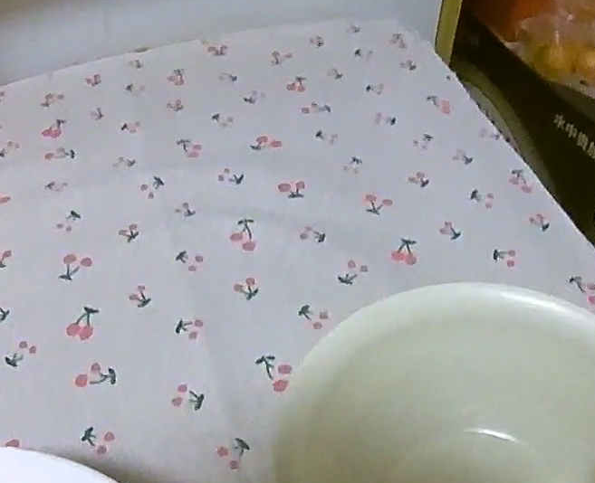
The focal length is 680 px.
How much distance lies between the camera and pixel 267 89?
0.41 metres

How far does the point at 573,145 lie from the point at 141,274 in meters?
0.44

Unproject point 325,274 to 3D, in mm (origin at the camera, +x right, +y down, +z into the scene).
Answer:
(12, 15, 298)

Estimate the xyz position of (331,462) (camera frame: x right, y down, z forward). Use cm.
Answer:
(0.8, 5.6, 16.5)

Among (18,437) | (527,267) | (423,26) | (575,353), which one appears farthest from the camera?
(423,26)

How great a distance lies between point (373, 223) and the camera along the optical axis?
0.32 meters

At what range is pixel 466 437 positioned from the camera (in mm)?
188

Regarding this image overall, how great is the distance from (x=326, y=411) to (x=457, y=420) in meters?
0.05

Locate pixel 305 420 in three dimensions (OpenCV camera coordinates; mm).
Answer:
(2, 44, 163)

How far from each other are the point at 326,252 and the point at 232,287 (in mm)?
46

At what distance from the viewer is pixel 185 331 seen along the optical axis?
27.4cm

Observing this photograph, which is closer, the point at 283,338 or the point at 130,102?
the point at 283,338

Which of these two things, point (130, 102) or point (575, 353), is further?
point (130, 102)

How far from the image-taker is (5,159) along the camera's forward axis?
0.36 meters

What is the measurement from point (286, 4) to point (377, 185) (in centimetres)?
20.4

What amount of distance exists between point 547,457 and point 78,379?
179 mm

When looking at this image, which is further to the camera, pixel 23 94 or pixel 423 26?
pixel 423 26

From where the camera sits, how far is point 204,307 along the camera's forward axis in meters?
0.28

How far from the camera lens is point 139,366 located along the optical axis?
0.856 feet

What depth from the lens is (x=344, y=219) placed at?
32.4cm

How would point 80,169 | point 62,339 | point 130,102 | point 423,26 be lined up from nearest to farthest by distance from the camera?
point 62,339 → point 80,169 → point 130,102 → point 423,26

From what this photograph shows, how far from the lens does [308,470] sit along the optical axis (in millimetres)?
157

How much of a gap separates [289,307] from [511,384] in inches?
4.67
